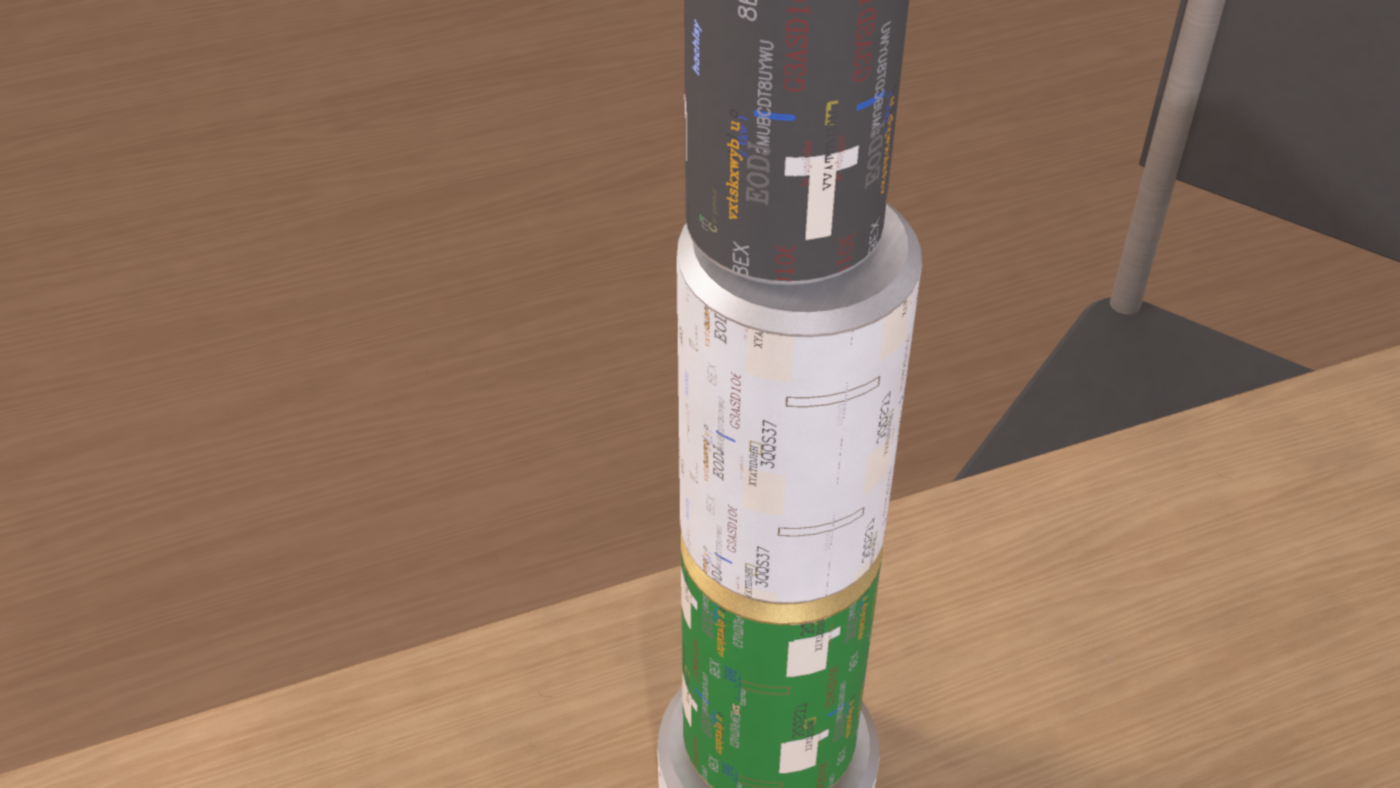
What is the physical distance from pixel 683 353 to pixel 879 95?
0.329 feet

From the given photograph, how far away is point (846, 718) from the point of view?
53.3cm

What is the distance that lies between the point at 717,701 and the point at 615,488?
1348 mm

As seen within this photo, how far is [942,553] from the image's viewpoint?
0.689m

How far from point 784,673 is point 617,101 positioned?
2.028 meters

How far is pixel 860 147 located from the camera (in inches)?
14.40

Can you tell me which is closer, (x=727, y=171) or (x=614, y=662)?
(x=727, y=171)

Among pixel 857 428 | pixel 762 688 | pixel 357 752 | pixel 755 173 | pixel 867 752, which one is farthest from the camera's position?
pixel 357 752

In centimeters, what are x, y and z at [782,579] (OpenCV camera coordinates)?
(2.5, 5.6, 46.1)

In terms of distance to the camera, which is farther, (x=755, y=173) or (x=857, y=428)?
(x=857, y=428)

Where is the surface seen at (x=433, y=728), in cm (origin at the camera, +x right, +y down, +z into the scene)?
(-10.9, 13.7, 62.4)

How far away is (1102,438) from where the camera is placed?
2.423 ft

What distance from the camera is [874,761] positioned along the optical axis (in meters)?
0.577

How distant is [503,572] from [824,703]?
4.234ft

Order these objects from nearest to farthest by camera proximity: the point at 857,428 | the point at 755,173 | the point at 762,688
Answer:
the point at 755,173 → the point at 857,428 → the point at 762,688

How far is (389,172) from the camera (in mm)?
2306

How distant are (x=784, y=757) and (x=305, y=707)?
218 mm

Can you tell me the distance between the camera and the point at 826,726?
1.723 ft

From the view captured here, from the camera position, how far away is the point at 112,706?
64.66 inches

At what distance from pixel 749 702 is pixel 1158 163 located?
2.985ft

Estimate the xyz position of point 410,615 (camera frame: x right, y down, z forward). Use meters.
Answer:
(-0.329, 0.252, 1.728)

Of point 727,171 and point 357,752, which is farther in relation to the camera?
point 357,752

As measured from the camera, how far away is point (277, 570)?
177.2 cm
